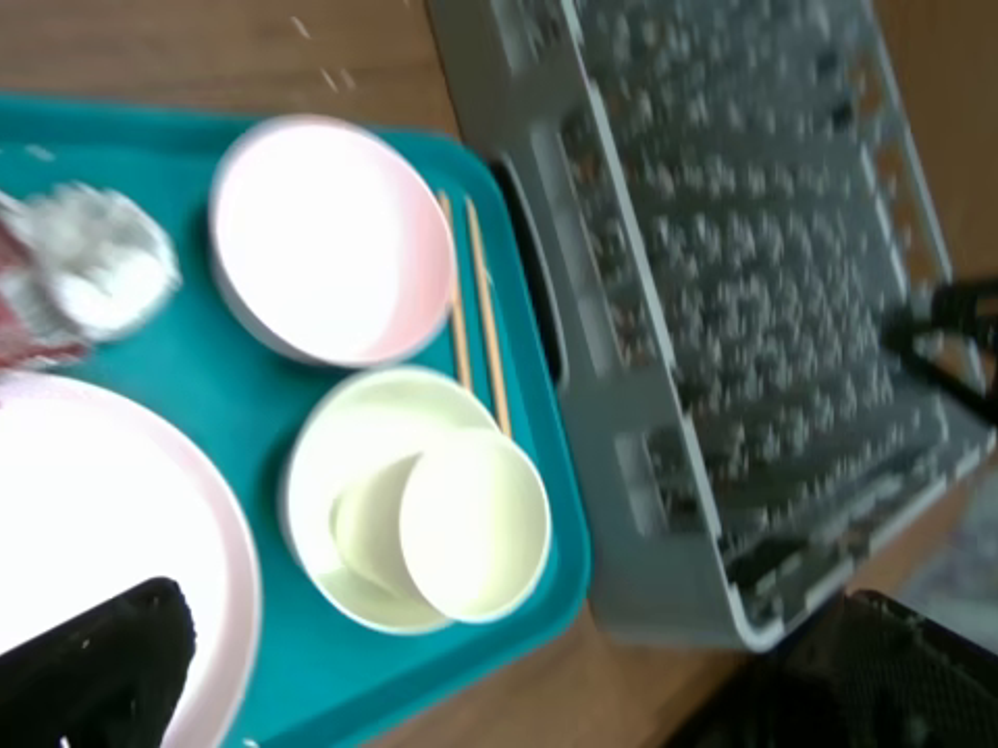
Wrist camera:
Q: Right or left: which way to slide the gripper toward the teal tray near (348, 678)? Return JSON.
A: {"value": "left"}
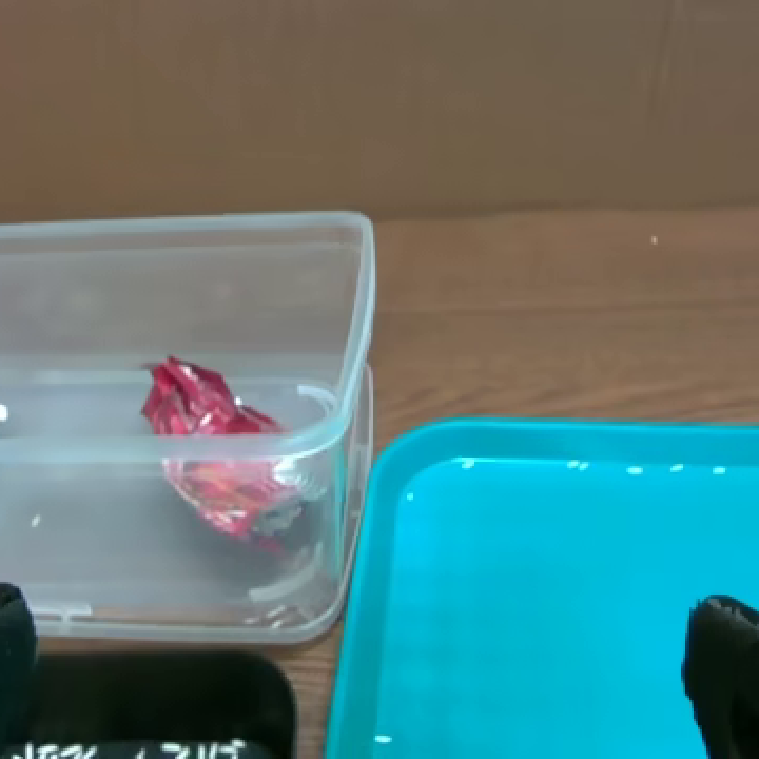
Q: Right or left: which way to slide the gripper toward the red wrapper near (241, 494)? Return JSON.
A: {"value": "left"}
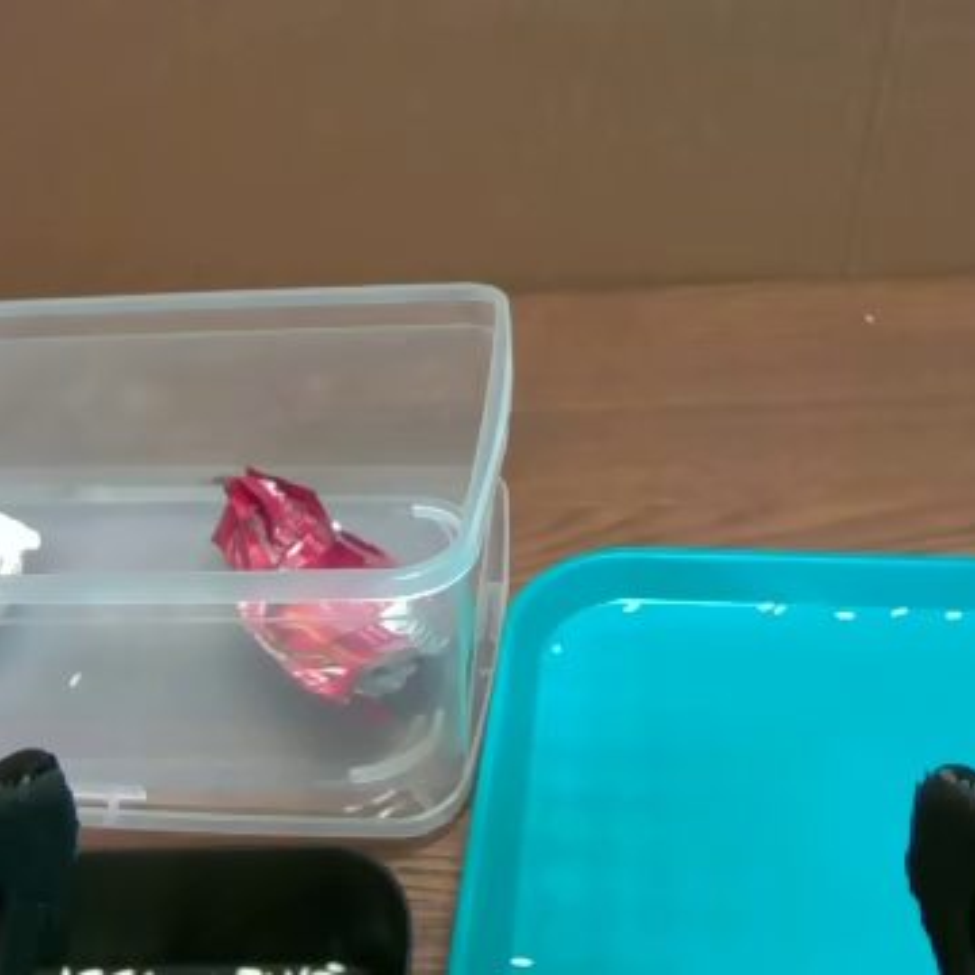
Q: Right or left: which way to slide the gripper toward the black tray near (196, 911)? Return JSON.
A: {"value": "left"}
